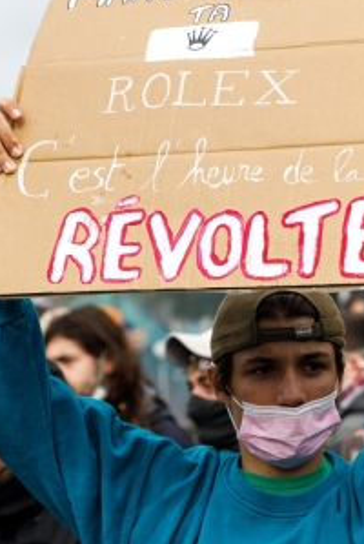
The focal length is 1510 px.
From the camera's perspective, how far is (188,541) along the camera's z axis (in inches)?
105

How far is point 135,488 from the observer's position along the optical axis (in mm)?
2786

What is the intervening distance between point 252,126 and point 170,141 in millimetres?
148

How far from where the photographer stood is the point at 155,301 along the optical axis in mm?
14067

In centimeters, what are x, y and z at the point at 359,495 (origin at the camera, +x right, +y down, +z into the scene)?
(31, 39, 267)

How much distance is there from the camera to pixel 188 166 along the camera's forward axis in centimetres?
260

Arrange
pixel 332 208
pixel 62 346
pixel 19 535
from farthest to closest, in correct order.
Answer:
pixel 62 346
pixel 19 535
pixel 332 208

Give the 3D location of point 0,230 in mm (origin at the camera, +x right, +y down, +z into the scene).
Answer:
(-318, -74, 2667)

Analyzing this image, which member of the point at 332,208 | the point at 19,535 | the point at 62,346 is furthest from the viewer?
the point at 62,346

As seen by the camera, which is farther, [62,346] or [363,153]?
[62,346]

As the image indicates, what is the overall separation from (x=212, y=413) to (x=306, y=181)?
7.28ft

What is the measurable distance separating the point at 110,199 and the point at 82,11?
1.57 ft

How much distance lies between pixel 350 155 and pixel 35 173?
58cm

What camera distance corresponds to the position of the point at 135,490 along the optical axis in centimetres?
278

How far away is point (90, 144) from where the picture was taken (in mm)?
2691

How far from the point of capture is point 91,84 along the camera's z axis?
9.06 ft

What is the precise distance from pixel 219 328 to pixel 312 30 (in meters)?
0.57

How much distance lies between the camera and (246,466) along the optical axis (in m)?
2.75

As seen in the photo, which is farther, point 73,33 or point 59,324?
point 59,324

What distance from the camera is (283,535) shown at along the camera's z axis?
2.61 metres

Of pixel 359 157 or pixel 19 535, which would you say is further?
pixel 19 535

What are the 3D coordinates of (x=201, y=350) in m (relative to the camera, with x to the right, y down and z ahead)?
(0.06, 0.26, 5.10)

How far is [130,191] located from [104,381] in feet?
7.94
